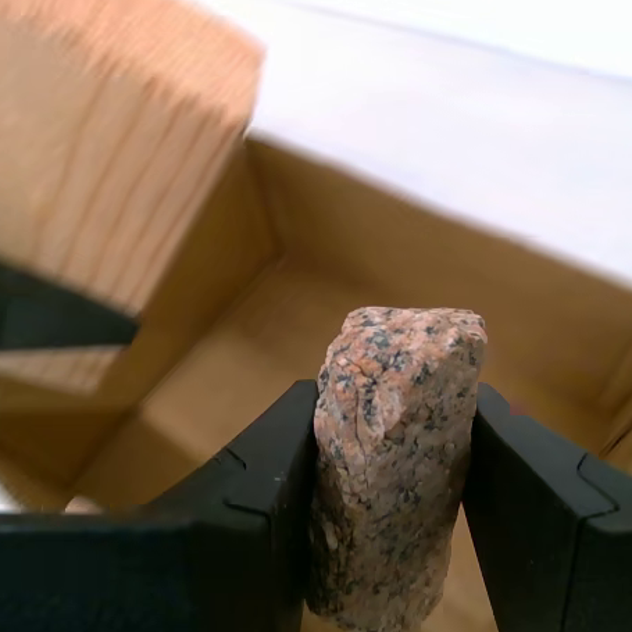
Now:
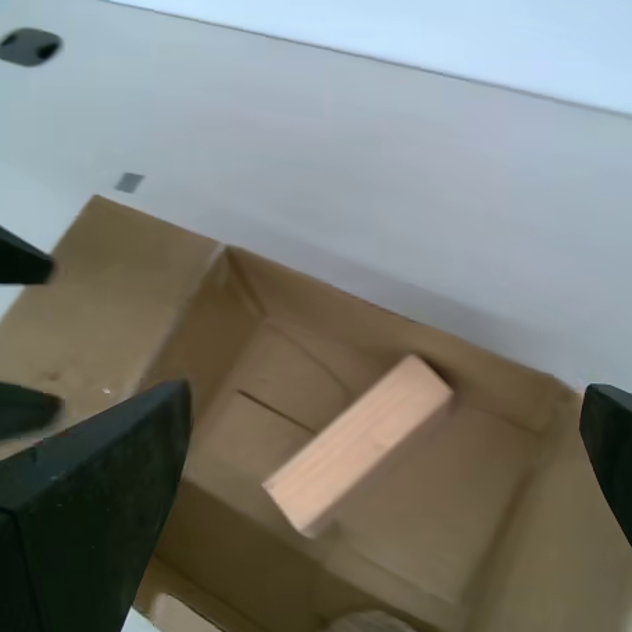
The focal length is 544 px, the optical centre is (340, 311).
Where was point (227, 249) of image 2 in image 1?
[248, 139]
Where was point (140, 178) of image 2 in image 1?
hidden
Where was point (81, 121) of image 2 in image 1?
hidden
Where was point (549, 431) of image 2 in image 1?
out of view
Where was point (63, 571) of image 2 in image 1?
on the gripper
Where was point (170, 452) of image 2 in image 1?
on the gripper
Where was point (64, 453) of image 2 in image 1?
on the gripper
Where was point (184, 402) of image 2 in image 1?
on the gripper
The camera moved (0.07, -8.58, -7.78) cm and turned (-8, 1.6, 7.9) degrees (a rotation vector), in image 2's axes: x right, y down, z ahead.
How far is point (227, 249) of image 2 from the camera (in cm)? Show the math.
Match in image 1: (248, 139)
Lens distortion: small
Corrected for the turn = (248, 139) rotated by (8, -1.6, -7.9) degrees = (197, 67)
Parallax in y = 67 − 249 = -182 px
Pixels from centre = 67 − 311 = -244 px
Depth = (focal length × move down − pixels from centre × move ahead) ÷ parallax = (544 × (-8.58) − (-244) × (-7.78)) ÷ (-182) = (-4667.52 − 1898.32) ÷ (-182) = -6565.84 ÷ (-182) = 36.1 cm
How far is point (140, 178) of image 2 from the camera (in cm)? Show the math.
Match in image 1: hidden, so can't triangulate
Depth ≈ 54.1 cm
